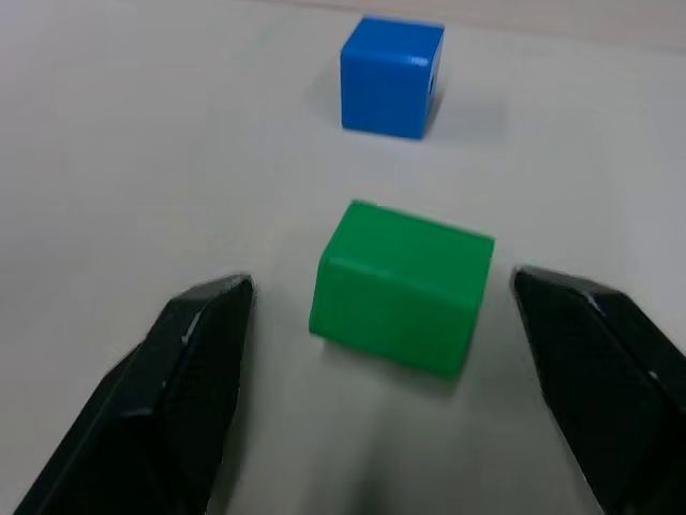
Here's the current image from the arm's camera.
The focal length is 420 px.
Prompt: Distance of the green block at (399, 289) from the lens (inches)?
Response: Roughly 3.0 in from the viewpoint.

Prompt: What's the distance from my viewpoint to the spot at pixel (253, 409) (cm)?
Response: That's 8.7 cm.

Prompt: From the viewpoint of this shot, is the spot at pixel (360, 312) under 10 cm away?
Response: yes

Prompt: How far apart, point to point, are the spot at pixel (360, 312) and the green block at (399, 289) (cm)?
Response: Roughly 0.9 cm.

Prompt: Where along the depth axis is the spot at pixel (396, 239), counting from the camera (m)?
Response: 0.084 m from the camera.

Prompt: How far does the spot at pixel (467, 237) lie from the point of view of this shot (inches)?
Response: The camera is 3.3 in from the spot at pixel (467, 237).

